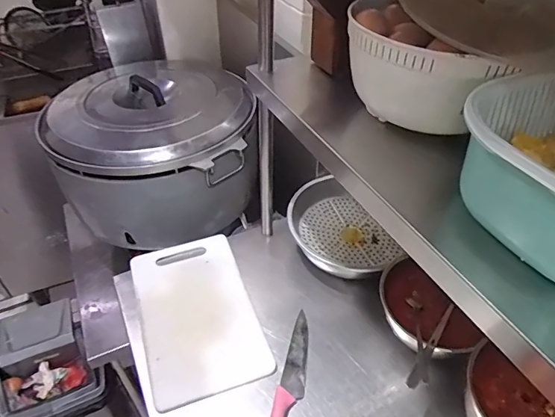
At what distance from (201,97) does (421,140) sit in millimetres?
567

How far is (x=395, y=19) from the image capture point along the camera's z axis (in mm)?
508

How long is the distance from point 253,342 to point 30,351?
692 millimetres

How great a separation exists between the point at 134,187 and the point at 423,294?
62.2cm

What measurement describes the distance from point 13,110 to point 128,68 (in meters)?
0.605

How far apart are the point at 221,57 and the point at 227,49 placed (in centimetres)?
2.9

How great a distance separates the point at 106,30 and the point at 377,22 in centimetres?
105.2

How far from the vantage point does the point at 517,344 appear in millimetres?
596

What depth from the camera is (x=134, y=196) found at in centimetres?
95.3

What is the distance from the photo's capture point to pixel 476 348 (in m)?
0.601

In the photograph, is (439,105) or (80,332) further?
(80,332)

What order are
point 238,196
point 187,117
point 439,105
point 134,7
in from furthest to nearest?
point 134,7 > point 238,196 > point 187,117 > point 439,105

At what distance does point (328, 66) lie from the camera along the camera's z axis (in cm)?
65.4

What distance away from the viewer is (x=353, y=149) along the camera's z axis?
2.188 feet

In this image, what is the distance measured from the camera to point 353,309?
0.798 m

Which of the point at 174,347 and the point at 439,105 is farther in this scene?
the point at 174,347

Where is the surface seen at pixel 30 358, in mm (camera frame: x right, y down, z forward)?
(-624, 379, 1075)

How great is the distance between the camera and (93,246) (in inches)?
60.27

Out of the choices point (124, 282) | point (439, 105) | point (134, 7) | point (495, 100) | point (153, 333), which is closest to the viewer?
point (495, 100)

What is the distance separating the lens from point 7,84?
143.2cm

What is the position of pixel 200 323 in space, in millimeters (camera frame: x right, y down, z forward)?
(-139, 208, 765)

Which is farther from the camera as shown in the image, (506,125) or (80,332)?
(80,332)

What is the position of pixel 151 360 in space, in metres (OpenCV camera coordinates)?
(-0.212, 0.254, 0.711)
